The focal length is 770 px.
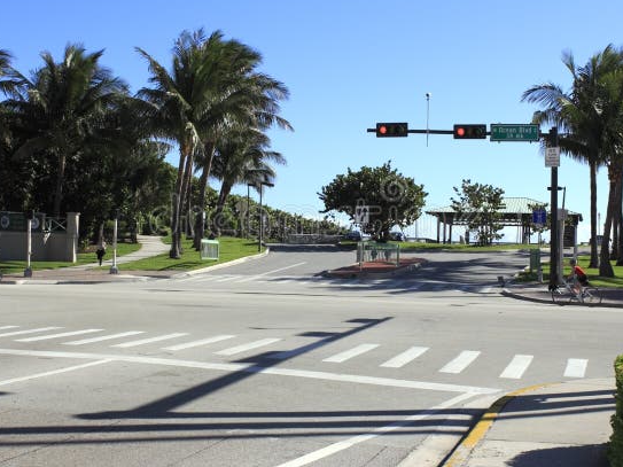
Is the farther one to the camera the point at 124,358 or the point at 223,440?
the point at 124,358

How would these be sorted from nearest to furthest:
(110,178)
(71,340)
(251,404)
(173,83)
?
(251,404) < (71,340) < (173,83) < (110,178)

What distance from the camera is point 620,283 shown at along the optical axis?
1361 inches

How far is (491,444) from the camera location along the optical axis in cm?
697

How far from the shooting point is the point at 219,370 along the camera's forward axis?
36.6ft

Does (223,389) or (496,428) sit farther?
(223,389)

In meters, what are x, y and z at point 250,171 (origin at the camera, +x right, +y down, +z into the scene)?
(-5.34, -5.46, 67.93)

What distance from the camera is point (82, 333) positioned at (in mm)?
15287

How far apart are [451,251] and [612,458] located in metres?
55.7

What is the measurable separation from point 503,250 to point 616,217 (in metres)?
18.7

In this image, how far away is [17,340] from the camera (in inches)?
558

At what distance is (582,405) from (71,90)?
42567 millimetres

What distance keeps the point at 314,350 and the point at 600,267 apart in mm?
28514

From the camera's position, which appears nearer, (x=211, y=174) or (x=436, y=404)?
(x=436, y=404)

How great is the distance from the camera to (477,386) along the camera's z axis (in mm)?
10418

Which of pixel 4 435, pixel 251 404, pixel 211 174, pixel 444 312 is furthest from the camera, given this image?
pixel 211 174

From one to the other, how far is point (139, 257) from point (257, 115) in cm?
1303

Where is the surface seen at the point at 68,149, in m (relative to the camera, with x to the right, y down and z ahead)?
(-14.87, -5.13, 47.34)

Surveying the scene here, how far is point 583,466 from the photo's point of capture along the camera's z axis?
243 inches

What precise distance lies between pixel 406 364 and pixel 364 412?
3544mm

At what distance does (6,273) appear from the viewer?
40.0 m

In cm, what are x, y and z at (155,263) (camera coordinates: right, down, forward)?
(-916, 174, 4563)

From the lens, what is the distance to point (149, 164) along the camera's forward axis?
64.1m
